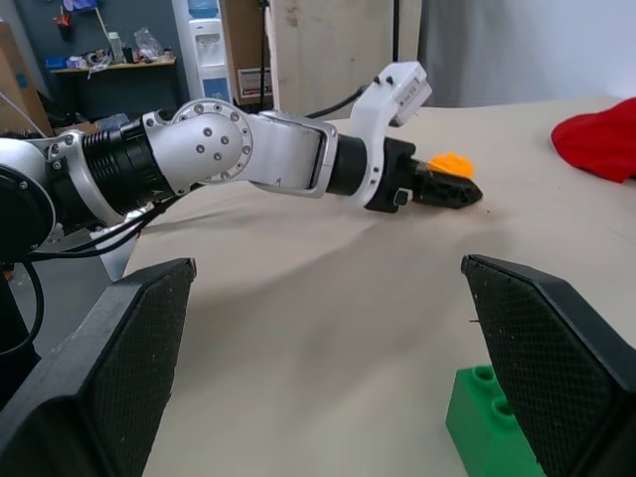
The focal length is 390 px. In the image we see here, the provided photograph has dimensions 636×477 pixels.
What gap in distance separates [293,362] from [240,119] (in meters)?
0.160

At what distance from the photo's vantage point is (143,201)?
269mm

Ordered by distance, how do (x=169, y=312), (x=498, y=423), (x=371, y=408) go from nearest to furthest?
(x=169, y=312), (x=498, y=423), (x=371, y=408)

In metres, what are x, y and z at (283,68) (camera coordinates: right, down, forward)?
(-0.079, -0.475, 1.087)

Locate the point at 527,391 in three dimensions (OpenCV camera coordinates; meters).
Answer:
(0.042, 0.030, 0.075)

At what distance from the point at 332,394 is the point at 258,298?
9.7 cm

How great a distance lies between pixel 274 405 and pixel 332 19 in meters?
1.077

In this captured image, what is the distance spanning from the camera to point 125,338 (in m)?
0.064

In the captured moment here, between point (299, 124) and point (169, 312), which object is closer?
point (169, 312)

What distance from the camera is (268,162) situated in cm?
28.1

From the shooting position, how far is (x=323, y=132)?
28.6 cm

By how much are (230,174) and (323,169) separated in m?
0.068

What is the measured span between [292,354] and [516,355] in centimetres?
16.8

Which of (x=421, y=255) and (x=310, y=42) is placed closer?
(x=421, y=255)

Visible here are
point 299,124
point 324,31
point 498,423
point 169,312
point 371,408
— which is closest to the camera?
point 169,312

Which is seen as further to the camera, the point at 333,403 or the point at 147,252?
the point at 147,252

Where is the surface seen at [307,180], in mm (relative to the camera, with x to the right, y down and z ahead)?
(-3, -44, 296)

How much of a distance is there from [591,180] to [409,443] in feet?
1.248

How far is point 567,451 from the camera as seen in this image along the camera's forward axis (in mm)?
64

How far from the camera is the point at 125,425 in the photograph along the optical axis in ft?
0.206

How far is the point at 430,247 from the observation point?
1.051 ft

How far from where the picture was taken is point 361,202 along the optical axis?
0.315 m

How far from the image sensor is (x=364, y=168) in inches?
12.01
